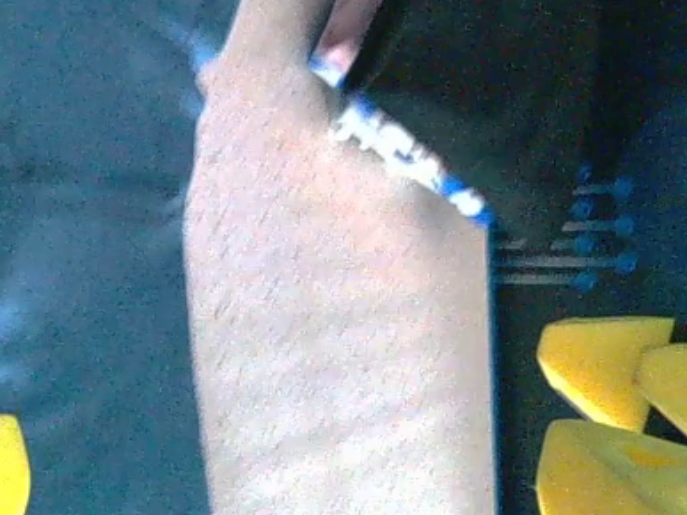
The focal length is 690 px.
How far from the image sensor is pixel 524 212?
1.850 feet

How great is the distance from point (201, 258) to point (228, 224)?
31 mm

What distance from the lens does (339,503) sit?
21.19 inches

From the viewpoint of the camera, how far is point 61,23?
333 millimetres

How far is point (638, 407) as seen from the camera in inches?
12.17

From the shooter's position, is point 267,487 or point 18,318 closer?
point 18,318

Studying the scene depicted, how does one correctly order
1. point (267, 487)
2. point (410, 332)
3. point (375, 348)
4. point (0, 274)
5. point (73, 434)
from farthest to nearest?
point (410, 332) → point (375, 348) → point (267, 487) → point (73, 434) → point (0, 274)

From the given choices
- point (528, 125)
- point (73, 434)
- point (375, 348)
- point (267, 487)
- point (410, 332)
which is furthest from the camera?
point (410, 332)

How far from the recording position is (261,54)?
0.467m

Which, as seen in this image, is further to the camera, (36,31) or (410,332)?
(410,332)

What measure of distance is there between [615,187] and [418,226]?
0.719 feet

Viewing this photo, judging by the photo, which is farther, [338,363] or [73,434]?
[338,363]

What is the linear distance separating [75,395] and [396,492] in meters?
0.344

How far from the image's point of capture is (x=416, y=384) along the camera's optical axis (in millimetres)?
630

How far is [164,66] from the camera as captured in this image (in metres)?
0.390

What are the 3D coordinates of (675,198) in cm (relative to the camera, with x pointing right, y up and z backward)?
(31.1, 5.8, -68.0)

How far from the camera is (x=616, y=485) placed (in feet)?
0.259

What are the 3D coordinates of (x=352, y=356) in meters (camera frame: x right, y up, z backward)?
(0.006, -0.076, -0.552)

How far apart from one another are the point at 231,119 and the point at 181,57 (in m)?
0.058

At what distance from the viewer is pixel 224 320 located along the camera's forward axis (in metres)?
0.439

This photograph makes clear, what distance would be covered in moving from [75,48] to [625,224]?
55.8cm

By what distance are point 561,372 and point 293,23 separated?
0.314 metres

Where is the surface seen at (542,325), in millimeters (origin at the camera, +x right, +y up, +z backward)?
(206, -70, -758)
